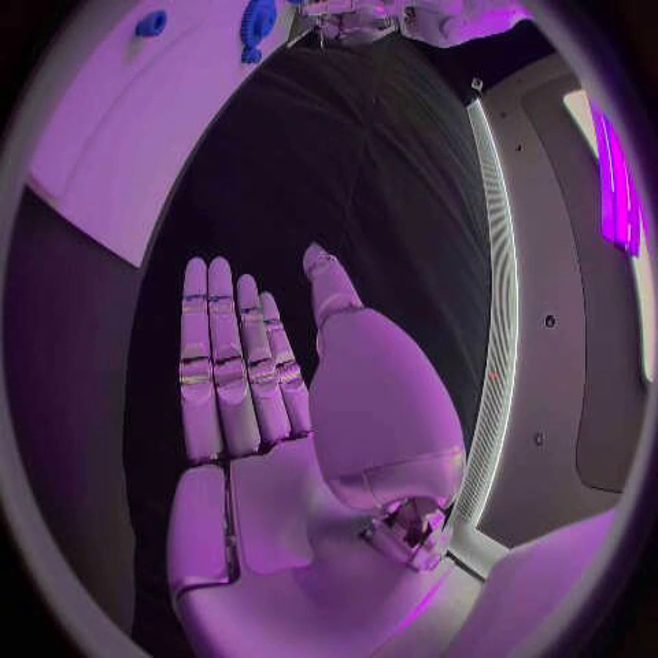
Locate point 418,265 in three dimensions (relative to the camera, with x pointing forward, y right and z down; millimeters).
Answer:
(753, 428, -229)

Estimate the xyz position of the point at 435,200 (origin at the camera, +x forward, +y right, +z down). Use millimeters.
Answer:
(798, 599, -553)

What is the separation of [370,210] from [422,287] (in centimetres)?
36.8

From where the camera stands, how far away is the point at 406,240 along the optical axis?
721 millimetres

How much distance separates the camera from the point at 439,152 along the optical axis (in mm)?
822

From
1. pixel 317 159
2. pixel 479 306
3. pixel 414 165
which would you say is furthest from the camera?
pixel 479 306

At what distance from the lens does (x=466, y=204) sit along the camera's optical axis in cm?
94.2

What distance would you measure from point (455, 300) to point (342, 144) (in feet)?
2.870

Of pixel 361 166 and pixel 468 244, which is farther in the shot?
pixel 468 244

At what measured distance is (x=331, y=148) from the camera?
0.571 meters

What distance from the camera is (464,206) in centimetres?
92.4

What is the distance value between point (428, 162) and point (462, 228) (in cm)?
40.5

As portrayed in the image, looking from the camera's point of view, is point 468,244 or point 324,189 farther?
point 468,244

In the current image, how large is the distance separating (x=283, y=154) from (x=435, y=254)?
0.776 meters

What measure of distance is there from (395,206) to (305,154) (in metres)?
0.413

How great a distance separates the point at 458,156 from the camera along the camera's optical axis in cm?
91.9

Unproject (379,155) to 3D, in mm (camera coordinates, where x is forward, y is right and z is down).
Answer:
(653, 240, -610)

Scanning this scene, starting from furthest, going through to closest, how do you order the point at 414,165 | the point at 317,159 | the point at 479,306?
the point at 479,306, the point at 414,165, the point at 317,159

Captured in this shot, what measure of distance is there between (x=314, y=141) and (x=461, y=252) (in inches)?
37.99

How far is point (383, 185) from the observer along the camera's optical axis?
26.25 inches

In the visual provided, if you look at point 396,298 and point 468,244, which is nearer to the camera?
point 396,298

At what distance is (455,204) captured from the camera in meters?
0.880

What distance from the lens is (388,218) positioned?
682 mm
